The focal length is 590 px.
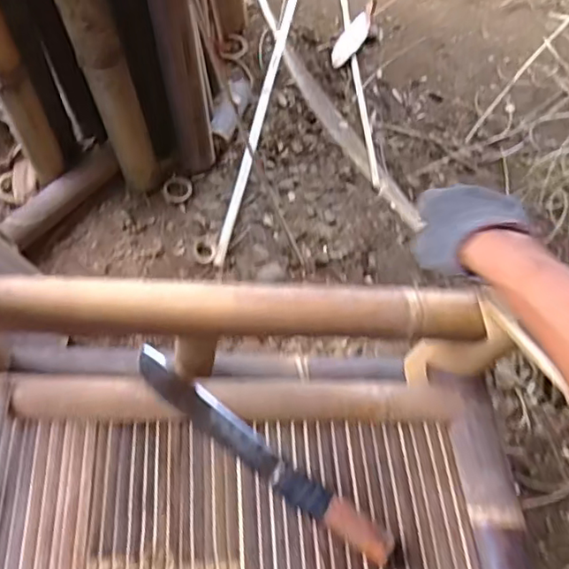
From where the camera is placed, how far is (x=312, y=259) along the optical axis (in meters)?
1.204

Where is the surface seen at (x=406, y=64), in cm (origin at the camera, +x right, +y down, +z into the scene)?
(30.7, -56.1, 150.1)

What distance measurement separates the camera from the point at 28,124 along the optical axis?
97.8cm

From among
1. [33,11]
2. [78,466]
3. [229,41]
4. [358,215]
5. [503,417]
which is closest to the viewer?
[78,466]

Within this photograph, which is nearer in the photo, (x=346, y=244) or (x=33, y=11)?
(x=33, y=11)

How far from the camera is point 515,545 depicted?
27.90 inches

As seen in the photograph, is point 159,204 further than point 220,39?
No

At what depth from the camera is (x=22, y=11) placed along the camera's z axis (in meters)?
0.868

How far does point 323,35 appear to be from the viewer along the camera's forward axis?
149.2 cm

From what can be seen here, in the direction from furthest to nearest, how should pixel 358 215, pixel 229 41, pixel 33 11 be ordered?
pixel 229 41 > pixel 358 215 > pixel 33 11

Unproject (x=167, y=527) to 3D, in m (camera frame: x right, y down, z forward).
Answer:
(-0.130, 0.262, 0.657)

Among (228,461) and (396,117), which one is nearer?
(228,461)

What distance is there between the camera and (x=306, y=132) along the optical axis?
4.425 ft

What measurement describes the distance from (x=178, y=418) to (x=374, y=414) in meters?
0.239

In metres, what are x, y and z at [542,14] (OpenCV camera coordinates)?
(0.704, -0.747, 1.664)

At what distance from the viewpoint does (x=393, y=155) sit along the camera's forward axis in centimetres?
137.1

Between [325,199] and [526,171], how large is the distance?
1.562 feet

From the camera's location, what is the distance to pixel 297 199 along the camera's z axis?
125.5cm

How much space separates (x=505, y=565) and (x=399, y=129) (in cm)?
96.5

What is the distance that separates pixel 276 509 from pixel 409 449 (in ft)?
0.593

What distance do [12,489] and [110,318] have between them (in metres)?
0.221

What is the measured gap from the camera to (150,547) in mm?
643

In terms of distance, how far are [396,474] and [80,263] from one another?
688mm
